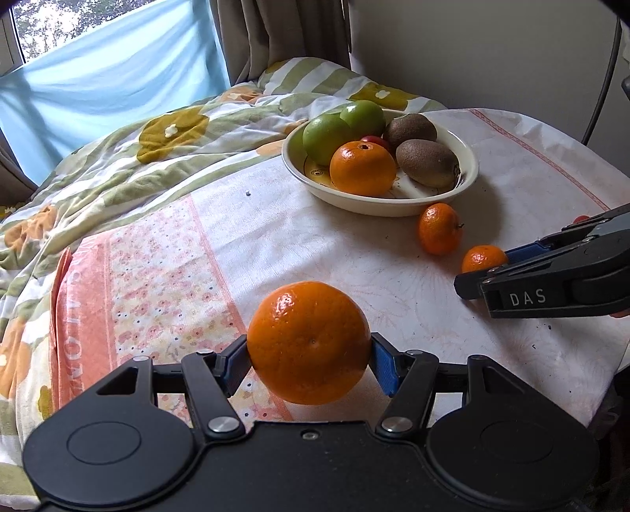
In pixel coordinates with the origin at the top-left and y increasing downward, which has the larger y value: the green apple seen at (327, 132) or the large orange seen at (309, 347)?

the large orange

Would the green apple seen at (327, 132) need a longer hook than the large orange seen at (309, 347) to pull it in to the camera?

yes

